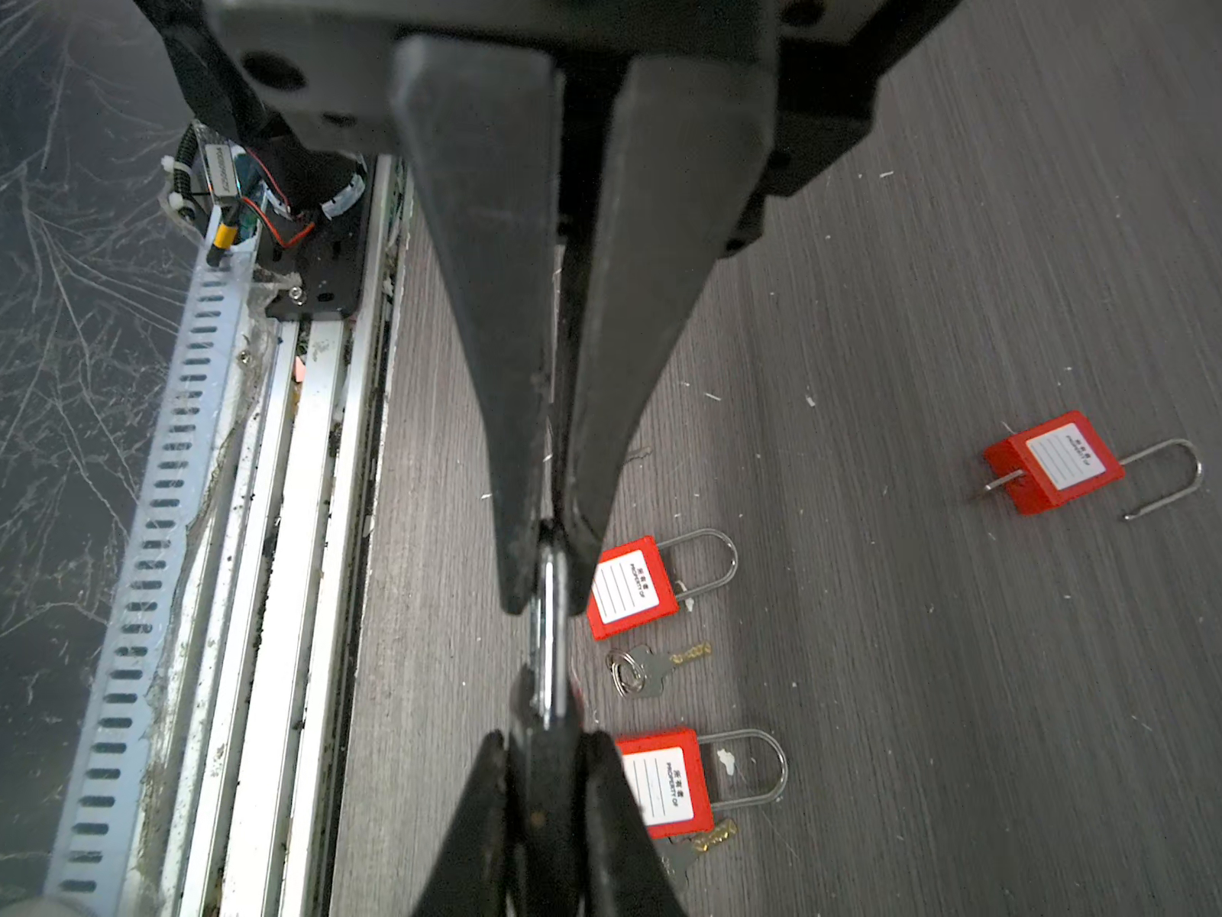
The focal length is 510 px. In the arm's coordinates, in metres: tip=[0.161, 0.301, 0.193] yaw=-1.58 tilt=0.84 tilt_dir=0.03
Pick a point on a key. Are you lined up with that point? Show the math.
Key: at (647, 663)
Spot straight below the gripper: (555, 705)
Error right in the picture ~ 0.049 m
Error up in the picture ~ 0.018 m
Picture right, in the arm's axes = (cos(yaw), sin(yaw)) = (cos(-1.58), sin(-1.58)) = (-0.009, -1.000)
Picture up, in the arm's axes = (-sin(yaw), cos(yaw)) = (1.000, -0.009)
Move = error right * picture right + error up * picture up = 0.049 * (-0.009, -1.000) + 0.018 * (1.000, -0.009) = (0.018, -0.049) m
New position = tip + move = (0.161, 0.301) + (0.018, -0.049) = (0.179, 0.252) m
Length of the move = sqrt(0.018**2 + (-0.049)**2) = 0.052 m
Lined up (within 0.02 m)? 0.052 >= 0.02, so no
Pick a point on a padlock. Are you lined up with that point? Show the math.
Padlock: at (632, 597)
Spot straight below the gripper: (555, 705)
Error right in the picture ~ 0.040 m
Error up in the picture ~ 0.047 m
Picture right, in the arm's axes = (cos(yaw), sin(yaw)) = (cos(-1.58), sin(-1.58)) = (-0.009, -1.000)
Picture up, in the arm's axes = (-sin(yaw), cos(yaw)) = (1.000, -0.009)
Move = error right * picture right + error up * picture up = 0.040 * (-0.009, -1.000) + 0.047 * (1.000, -0.009) = (0.047, -0.040) m
New position = tip + move = (0.161, 0.301) + (0.047, -0.040) = (0.208, 0.261) m
Length of the move = sqrt(0.047**2 + (-0.040)**2) = 0.062 m
Lined up (within 0.02 m)? 0.062 >= 0.02, so no
